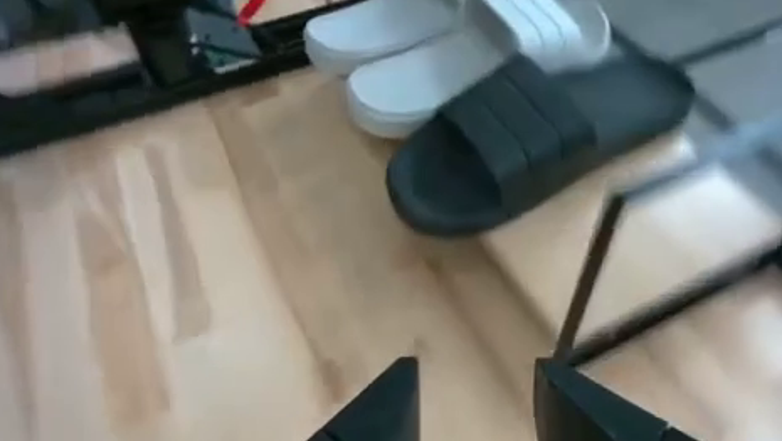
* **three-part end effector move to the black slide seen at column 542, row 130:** 59 mm right, 24 mm up, 284 mm forward
